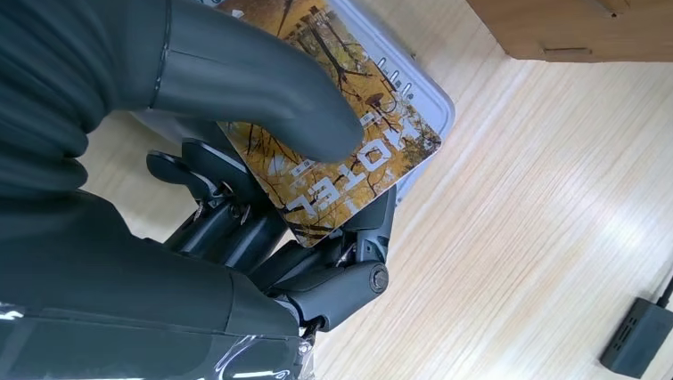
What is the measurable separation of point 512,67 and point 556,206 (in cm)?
11.1

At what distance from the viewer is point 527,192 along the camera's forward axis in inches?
10.56

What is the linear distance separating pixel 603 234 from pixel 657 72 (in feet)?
0.41

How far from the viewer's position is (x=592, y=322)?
0.32 meters

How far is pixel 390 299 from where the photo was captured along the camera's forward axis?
26.3 centimetres

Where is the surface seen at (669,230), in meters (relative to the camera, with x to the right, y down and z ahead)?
(0.285, 0.034, 0.314)

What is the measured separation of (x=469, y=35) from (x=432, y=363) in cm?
23.2

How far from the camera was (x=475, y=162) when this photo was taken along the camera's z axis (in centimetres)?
25.4

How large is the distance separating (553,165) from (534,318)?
12.7cm

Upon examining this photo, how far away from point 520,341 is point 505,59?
0.726 ft

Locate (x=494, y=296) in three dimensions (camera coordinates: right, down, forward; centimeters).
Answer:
(12.0, 8.1, 28.5)

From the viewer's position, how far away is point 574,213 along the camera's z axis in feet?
0.93

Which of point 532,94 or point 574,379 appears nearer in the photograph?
point 532,94

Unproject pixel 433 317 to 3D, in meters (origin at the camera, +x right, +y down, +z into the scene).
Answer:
(0.070, 0.092, 0.274)

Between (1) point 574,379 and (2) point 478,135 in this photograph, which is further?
(1) point 574,379

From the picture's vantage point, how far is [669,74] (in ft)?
0.86

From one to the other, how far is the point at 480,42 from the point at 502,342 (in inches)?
8.95

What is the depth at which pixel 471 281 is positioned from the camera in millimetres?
276

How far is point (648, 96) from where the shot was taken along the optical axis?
0.26 metres

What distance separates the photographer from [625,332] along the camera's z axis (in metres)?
0.33
